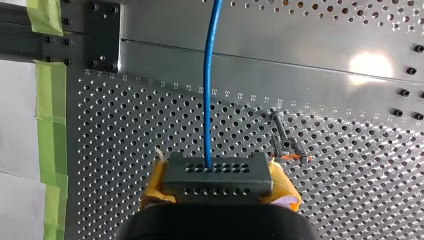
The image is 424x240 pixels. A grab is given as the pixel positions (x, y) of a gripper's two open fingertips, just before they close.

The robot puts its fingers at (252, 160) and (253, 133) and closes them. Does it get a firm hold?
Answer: No

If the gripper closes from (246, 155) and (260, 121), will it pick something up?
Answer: No

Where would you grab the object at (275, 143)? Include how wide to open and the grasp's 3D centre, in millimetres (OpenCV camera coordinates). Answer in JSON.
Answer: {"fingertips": [[286, 162], [288, 135]], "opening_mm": 33, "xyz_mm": [82, 23, 330]}

